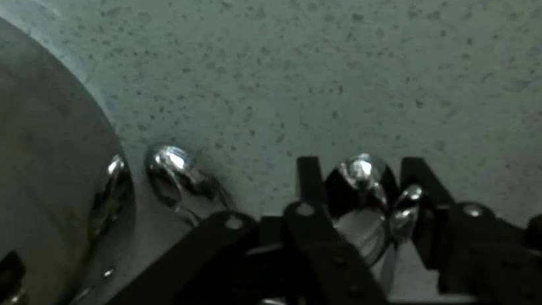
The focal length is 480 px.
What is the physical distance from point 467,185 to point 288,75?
86 millimetres

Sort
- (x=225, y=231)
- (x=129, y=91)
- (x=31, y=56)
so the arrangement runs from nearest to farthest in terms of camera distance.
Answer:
1. (x=225, y=231)
2. (x=31, y=56)
3. (x=129, y=91)

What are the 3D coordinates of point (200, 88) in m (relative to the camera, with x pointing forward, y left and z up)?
(0.178, 0.026, 0.024)

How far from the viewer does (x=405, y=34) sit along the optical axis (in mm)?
167

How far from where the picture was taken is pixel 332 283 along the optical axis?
0.302ft

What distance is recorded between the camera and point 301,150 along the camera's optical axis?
0.622ft

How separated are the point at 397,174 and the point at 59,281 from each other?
0.129 meters

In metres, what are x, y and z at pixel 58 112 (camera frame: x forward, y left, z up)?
(0.145, 0.064, 0.012)

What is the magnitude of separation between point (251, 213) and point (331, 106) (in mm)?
58

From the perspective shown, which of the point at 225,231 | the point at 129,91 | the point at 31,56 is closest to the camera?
the point at 225,231

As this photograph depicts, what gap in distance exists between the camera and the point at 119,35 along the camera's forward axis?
170 millimetres

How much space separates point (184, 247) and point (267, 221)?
2.8 cm

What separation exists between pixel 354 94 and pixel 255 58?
0.039m

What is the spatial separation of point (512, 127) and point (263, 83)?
96 millimetres

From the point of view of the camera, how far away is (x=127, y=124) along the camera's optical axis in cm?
18.6

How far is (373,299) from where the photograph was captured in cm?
8.8

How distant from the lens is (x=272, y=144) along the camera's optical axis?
18.9cm

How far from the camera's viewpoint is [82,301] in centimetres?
13.1

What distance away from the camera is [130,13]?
0.544 feet

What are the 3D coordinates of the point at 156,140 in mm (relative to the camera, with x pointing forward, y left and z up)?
(189, 45, 5)

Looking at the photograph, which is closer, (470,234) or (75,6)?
(470,234)

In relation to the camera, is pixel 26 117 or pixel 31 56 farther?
pixel 31 56

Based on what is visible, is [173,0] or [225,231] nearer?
[225,231]
